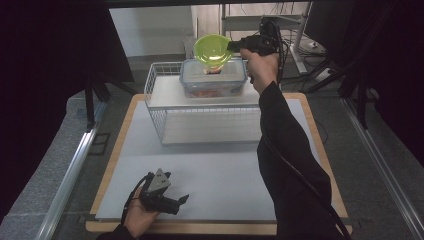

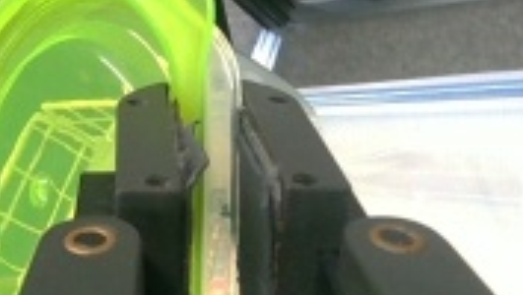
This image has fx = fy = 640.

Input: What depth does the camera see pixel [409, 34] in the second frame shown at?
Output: approximately 140.3 cm
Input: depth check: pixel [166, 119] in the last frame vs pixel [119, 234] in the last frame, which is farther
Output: pixel [166, 119] in the last frame
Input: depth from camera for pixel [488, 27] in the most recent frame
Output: approximately 129.6 cm
